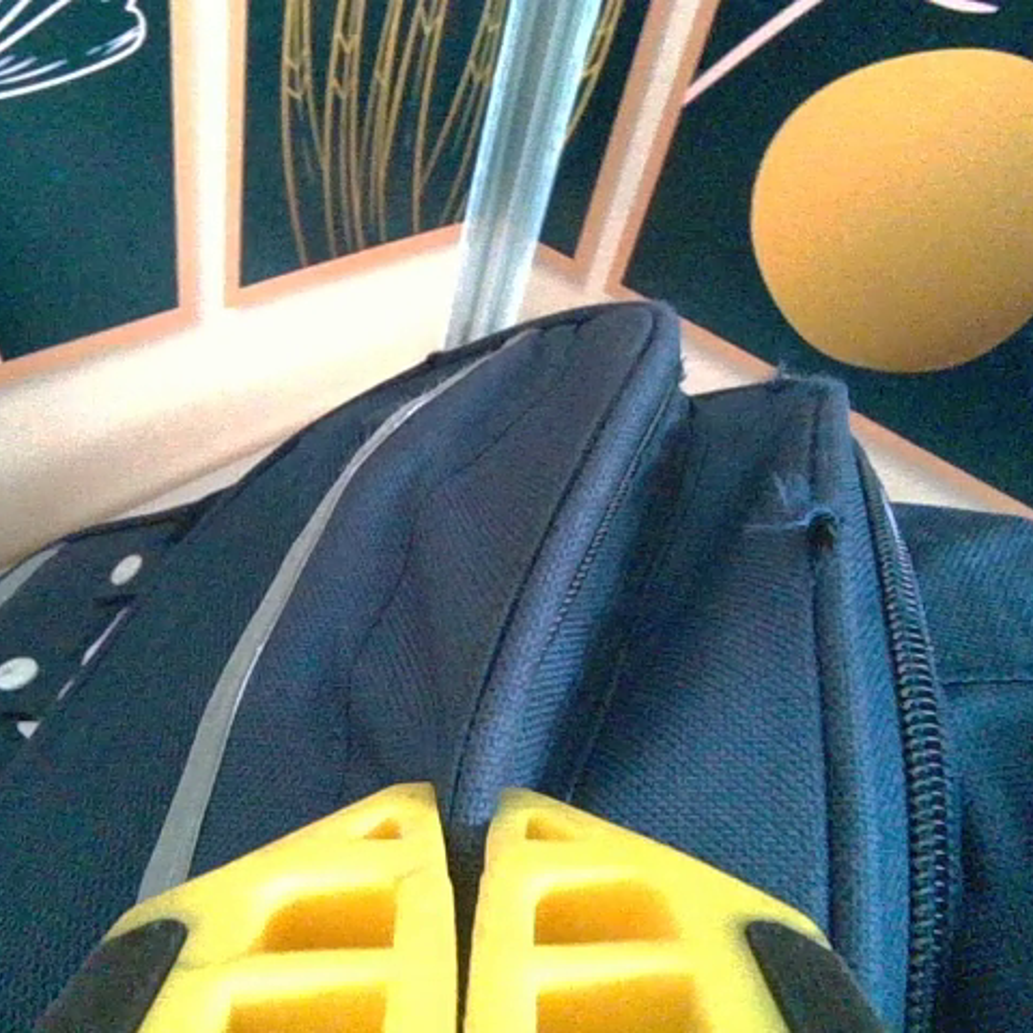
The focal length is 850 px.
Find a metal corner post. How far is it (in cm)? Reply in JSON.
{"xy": [521, 162], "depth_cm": 61.0}
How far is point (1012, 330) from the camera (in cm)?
47.4
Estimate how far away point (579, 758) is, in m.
0.107
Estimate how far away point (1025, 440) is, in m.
0.490
